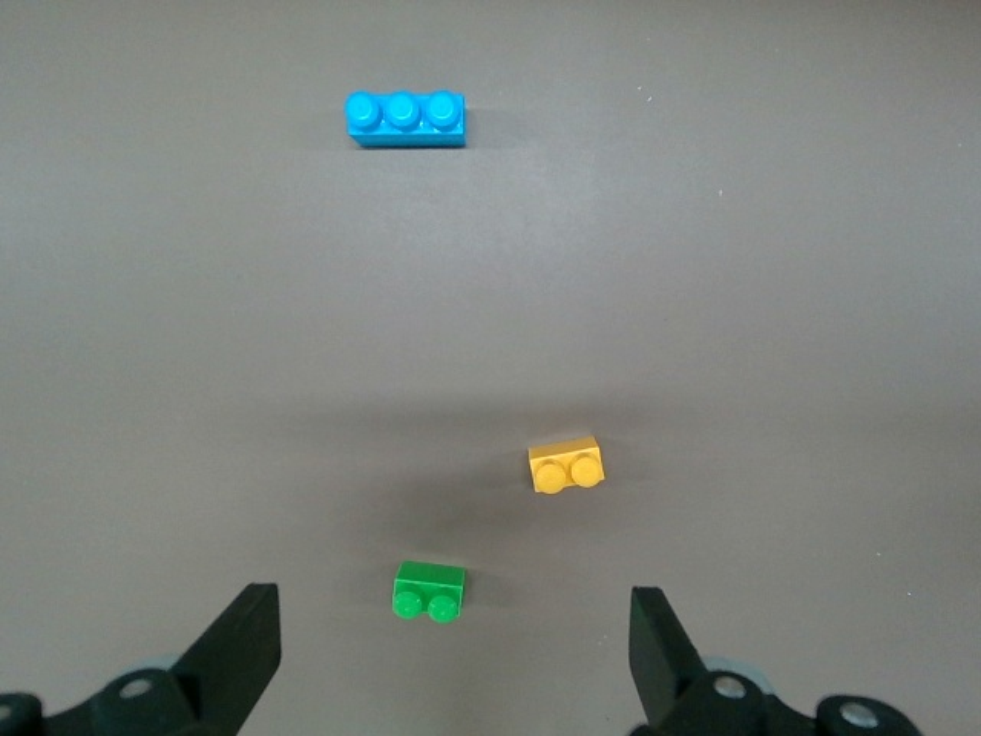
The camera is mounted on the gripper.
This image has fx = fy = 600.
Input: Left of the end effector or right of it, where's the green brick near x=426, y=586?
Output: left
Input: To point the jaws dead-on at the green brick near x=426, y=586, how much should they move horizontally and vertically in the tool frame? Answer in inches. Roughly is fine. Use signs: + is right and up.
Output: [-2, -6]
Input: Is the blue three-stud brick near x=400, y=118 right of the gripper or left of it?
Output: left
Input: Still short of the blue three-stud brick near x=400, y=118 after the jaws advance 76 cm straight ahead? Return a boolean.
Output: false
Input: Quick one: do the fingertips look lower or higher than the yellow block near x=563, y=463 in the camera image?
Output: lower
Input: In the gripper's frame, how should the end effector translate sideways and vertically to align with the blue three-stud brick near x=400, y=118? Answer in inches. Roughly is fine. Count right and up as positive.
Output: [-3, 9]
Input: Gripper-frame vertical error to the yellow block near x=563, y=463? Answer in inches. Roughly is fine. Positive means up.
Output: -2
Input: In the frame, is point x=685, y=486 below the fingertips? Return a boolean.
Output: false
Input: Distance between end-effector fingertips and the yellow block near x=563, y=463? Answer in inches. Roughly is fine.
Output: 14
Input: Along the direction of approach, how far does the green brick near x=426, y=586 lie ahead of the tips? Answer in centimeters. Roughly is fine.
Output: 36
